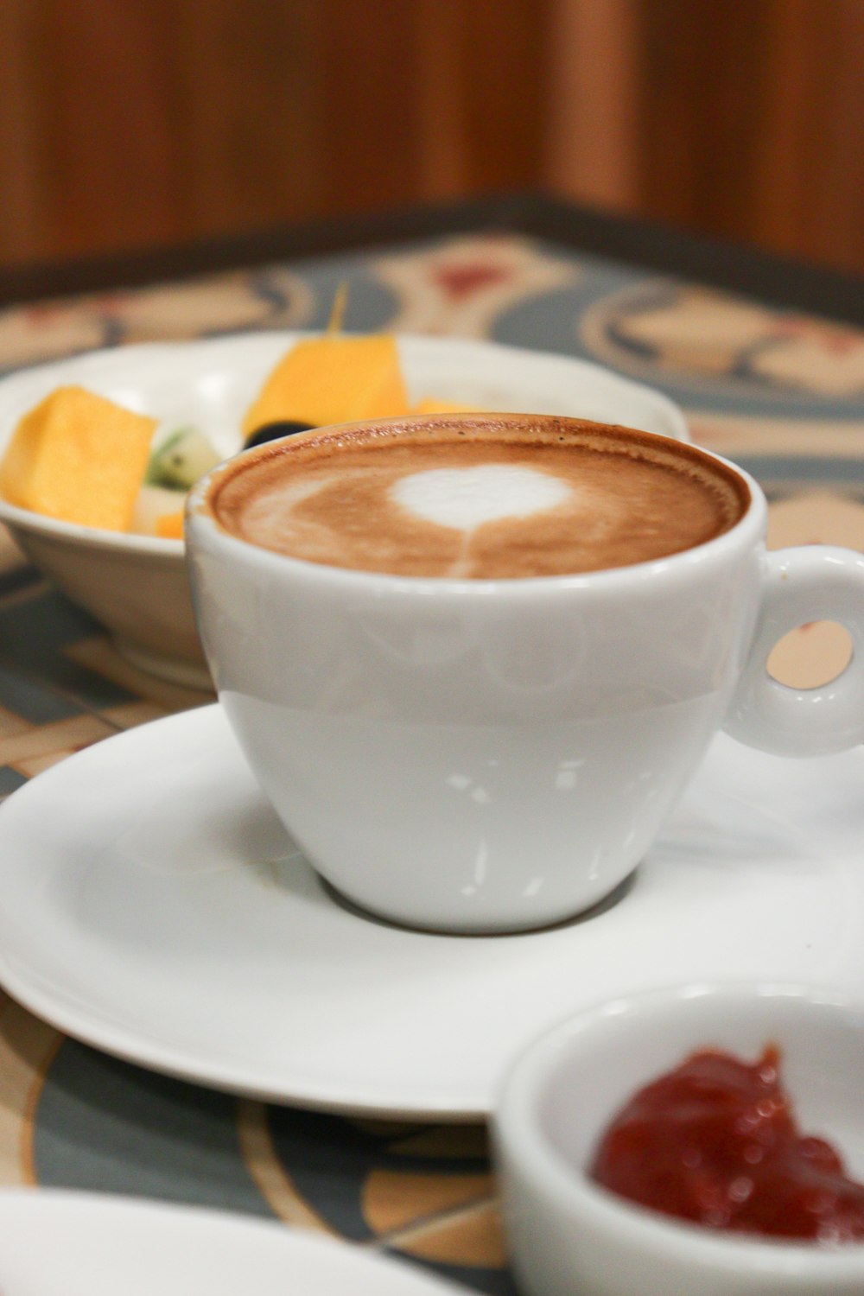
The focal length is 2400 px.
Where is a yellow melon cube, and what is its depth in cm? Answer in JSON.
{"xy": [332, 383], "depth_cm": 49.0}
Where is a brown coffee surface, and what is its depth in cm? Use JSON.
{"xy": [552, 539], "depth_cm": 33.6}
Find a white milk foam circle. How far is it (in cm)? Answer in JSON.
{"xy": [478, 494], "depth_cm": 35.3}
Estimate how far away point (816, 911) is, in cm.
33.4
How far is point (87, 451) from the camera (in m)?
0.455
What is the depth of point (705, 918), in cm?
33.4
